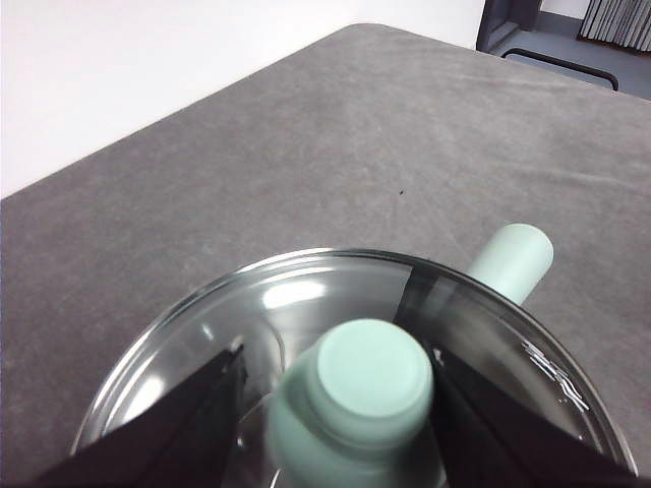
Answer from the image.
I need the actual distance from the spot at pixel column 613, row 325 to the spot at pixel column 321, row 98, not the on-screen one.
Approximately 0.403 metres
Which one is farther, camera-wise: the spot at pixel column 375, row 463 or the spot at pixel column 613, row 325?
The spot at pixel column 613, row 325
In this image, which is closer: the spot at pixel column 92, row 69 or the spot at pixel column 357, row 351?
The spot at pixel column 357, row 351
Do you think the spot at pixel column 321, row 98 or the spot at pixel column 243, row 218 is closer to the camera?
The spot at pixel column 243, row 218
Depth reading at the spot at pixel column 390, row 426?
Approximately 0.100 metres
